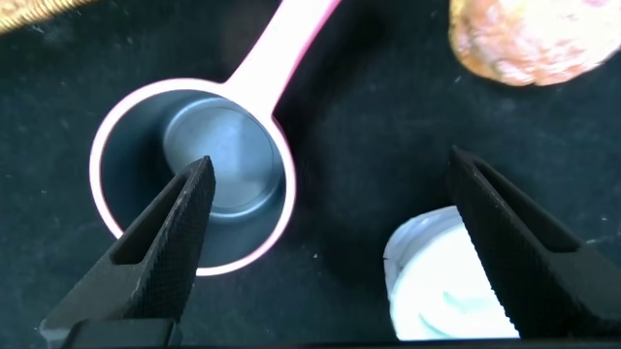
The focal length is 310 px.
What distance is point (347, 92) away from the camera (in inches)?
6.89

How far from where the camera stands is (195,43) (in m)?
0.170

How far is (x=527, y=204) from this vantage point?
0.089 metres

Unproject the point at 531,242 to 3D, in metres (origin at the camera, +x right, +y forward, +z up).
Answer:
(0.056, 0.077, -0.017)

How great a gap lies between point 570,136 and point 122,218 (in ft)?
0.806

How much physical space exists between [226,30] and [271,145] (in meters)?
0.066

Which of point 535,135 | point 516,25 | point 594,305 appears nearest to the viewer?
point 594,305

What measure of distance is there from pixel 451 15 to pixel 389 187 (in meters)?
0.097

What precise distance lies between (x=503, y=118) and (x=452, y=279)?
0.315ft

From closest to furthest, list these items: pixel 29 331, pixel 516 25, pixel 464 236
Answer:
1. pixel 516 25
2. pixel 464 236
3. pixel 29 331

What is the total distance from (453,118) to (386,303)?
0.126 meters

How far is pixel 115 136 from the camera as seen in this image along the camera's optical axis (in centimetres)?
13.6

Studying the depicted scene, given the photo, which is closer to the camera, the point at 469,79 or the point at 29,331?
the point at 469,79

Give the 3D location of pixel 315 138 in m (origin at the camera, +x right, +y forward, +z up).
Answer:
(0.007, 0.181, 0.020)

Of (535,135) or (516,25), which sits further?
(535,135)

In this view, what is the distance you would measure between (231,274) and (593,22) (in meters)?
0.217

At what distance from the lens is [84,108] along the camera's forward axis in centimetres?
17.8

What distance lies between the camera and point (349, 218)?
0.633ft

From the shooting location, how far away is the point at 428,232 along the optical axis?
0.172 m

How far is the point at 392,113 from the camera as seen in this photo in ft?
0.583

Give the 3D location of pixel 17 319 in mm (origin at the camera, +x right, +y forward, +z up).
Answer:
(-195, 211, -99)

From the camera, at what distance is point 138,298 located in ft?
0.221

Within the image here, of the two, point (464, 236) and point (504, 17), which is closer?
point (504, 17)
